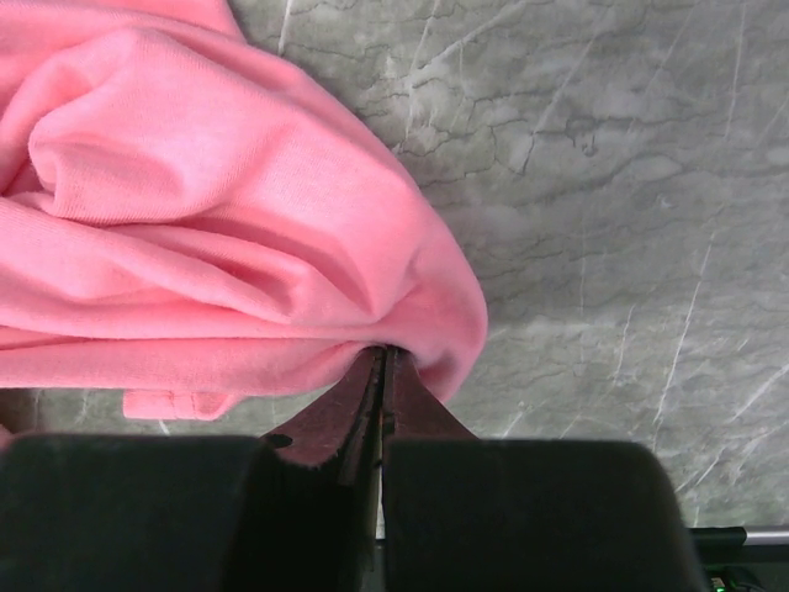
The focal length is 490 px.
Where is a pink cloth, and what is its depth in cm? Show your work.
Position in the image: (212, 234)
Opposite edges: (242, 36), (242, 396)
Size in pixels = 396 - 36 = 360 px
True size ~ 10.4 cm
Distance = focal length * true size / size in pixels = 490 * 10.4 / 360 = 14.2 cm
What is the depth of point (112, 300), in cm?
14.8
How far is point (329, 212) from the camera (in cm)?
14.0
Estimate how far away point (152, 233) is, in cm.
13.8
